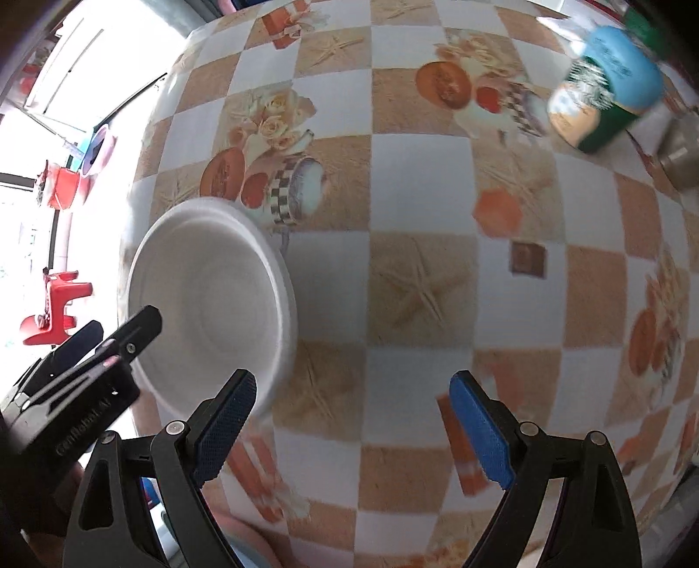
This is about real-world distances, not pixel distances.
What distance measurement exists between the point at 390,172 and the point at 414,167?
1.5 cm

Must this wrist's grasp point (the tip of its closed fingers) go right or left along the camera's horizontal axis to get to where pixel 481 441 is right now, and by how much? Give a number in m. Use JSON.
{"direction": "right", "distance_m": 0.042}

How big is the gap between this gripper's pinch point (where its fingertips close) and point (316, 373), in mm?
41

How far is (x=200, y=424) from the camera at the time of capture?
0.07m

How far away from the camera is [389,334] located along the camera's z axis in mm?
153

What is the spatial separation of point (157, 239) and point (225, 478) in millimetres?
206

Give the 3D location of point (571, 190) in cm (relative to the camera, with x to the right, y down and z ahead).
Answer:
(14.6, -7.3, 12.4)

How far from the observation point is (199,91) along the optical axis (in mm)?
177

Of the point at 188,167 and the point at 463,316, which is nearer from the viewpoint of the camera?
the point at 463,316

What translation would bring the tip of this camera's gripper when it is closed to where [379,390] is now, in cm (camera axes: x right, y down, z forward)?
(1.6, 1.8, 2.6)

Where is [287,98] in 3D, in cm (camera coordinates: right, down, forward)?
(-4.9, -15.2, 15.9)

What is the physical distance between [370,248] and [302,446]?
0.458ft

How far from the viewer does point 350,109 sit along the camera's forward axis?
151 millimetres

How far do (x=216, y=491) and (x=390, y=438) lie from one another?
0.614ft

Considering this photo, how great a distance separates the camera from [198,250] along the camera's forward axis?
0.510 ft

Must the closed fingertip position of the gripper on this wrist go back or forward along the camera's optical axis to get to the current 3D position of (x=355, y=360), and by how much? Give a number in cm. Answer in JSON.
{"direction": "forward", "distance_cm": 2.8}

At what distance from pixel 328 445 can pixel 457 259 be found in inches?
5.67

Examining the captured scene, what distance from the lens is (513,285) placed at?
0.450 feet

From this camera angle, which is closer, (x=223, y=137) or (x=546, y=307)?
(x=546, y=307)

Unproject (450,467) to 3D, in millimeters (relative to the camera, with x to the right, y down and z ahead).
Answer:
(67, 113, 148)

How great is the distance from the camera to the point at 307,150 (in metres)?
0.16

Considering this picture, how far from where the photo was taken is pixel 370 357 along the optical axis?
0.16 m

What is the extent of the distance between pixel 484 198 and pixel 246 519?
0.33 metres

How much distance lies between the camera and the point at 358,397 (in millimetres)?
158
